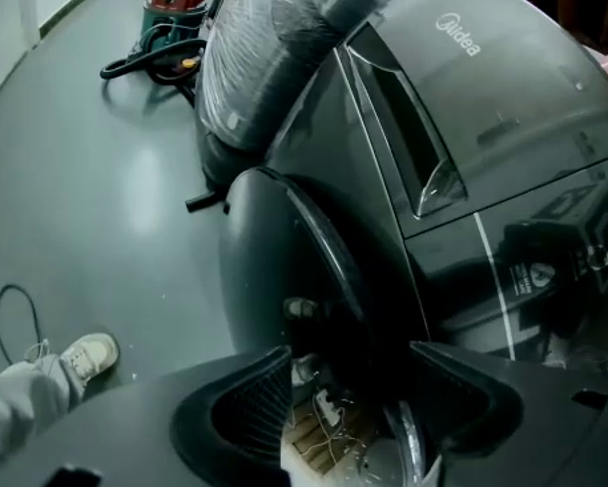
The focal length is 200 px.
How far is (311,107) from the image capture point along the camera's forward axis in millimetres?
193

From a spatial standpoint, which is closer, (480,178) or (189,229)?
(480,178)

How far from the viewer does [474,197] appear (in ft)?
0.241

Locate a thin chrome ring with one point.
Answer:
[413,446]

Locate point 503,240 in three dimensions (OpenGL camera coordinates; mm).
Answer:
(88, 2, -63)

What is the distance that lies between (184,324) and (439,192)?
2.494ft

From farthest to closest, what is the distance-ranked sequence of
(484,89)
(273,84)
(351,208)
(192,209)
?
(192,209)
(273,84)
(351,208)
(484,89)

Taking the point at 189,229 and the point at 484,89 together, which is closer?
the point at 484,89

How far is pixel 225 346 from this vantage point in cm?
61.8

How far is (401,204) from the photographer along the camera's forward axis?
11.0 cm

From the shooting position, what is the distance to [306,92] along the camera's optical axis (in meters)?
0.204

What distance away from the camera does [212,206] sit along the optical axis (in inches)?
30.96

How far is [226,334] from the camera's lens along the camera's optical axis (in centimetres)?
63.8

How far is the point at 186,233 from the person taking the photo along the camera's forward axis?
71.9 cm

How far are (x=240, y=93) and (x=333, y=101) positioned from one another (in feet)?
1.471

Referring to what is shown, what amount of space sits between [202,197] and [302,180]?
69.0cm

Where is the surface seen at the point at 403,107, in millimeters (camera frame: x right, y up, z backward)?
(59, 88, -103)

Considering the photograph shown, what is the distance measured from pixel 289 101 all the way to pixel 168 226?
0.589 m
